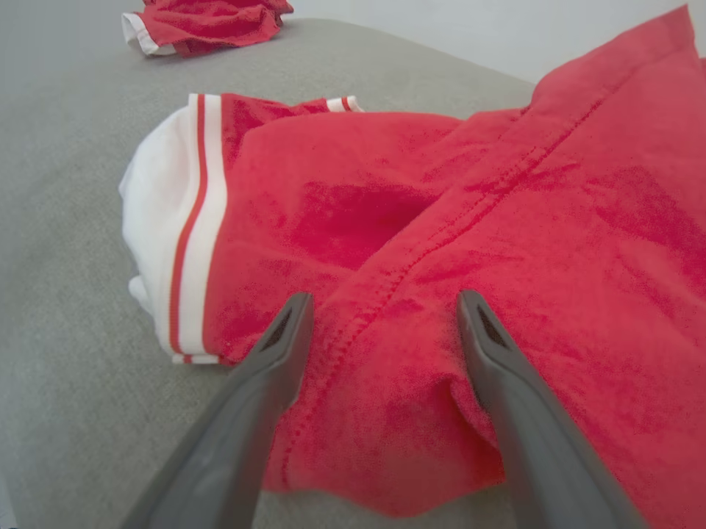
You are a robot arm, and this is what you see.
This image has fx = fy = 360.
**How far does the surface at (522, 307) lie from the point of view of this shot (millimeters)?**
111mm

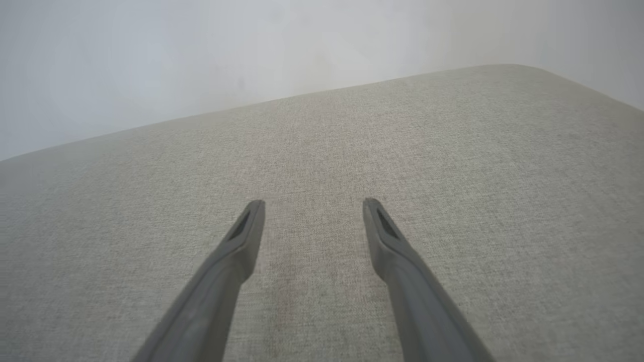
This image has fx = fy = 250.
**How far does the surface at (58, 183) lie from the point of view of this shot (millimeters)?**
249mm

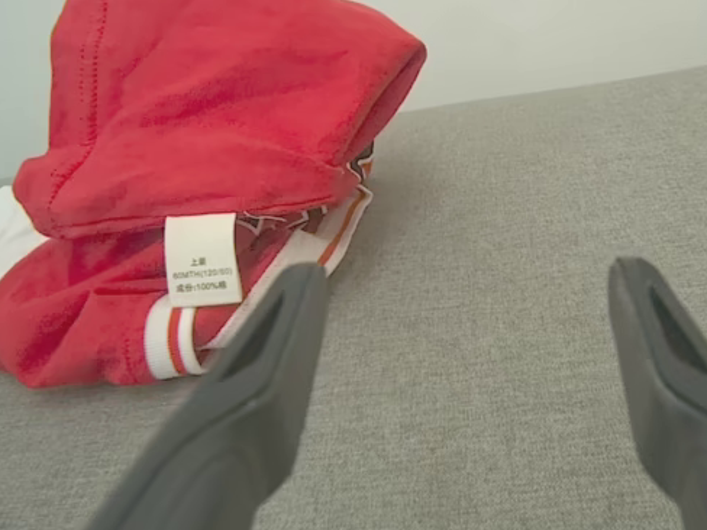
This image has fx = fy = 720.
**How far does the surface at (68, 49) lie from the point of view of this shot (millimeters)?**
305mm

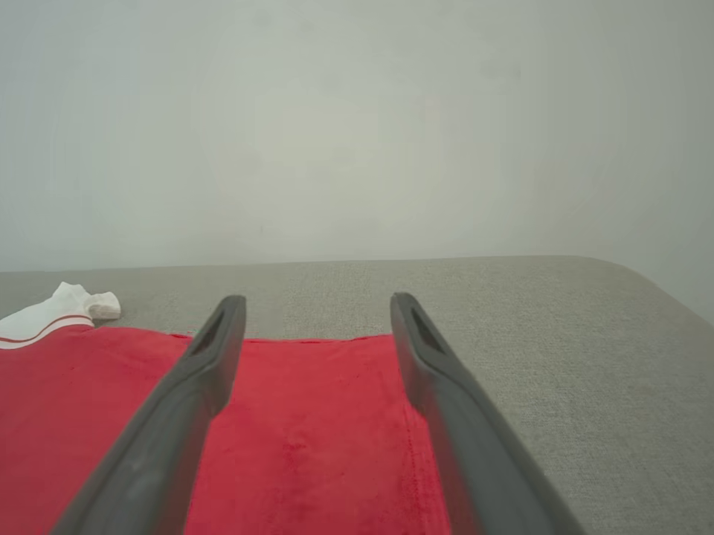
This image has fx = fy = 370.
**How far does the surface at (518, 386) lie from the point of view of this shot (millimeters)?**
251mm

